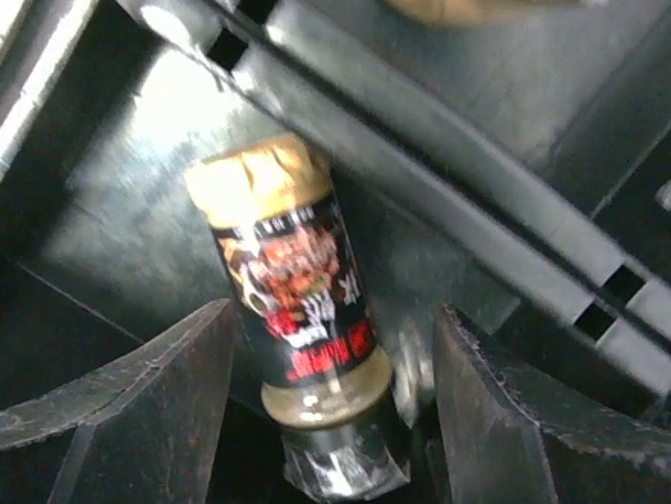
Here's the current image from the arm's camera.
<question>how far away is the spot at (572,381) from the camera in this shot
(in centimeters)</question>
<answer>about 15.5 centimeters</answer>
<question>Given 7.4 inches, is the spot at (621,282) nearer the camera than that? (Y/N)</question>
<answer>Y</answer>
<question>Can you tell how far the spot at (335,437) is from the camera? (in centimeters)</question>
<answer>about 16.8 centimeters</answer>
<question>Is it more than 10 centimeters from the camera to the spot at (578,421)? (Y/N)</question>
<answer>N</answer>
